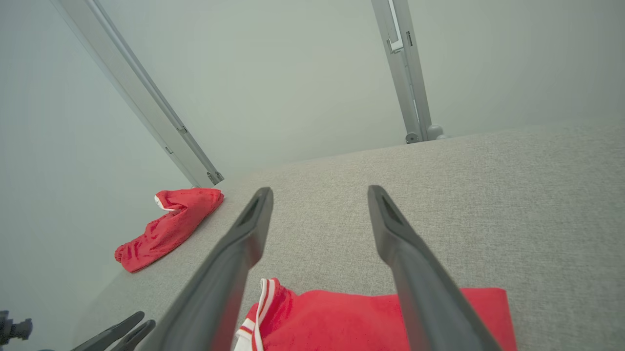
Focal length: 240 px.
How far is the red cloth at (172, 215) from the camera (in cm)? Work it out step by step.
Real span ~ 21.3 cm
Endpoints: (123, 266), (199, 188)
Span in the image = sqrt((199 - 123)**2 + (266 - 188)**2) = 109 px
Distance = focal length * real span / span in the image = 240 * 21.3 / 109 = 46.9 cm
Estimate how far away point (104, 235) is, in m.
0.87
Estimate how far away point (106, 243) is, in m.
0.87
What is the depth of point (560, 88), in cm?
51.1
